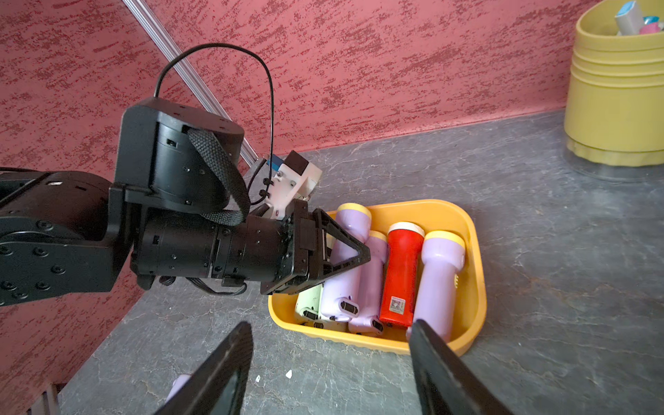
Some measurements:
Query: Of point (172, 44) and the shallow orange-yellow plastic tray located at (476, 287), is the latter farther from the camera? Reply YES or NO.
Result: NO
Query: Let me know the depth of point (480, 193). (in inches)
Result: Approx. 13 in
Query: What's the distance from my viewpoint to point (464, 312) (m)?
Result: Approx. 0.25 m
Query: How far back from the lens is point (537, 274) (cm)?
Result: Approx. 25 cm
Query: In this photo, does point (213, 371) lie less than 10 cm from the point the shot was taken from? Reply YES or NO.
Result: YES
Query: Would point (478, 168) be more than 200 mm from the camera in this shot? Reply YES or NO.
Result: YES
